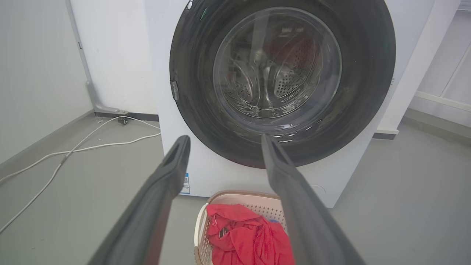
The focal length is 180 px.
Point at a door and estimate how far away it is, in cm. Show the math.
Position in the image: (368, 73)
Opposite edges: (170, 84), (389, 84)
Span in pixels = 389 - 170 = 219 px
Physical span: about 48.4 cm
Distance from the camera = focal length * physical span / span in pixels = 180 * 48.4 / 219 = 39.8 cm
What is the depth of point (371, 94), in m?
0.392
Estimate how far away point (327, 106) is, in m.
0.455
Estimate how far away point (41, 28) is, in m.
0.746
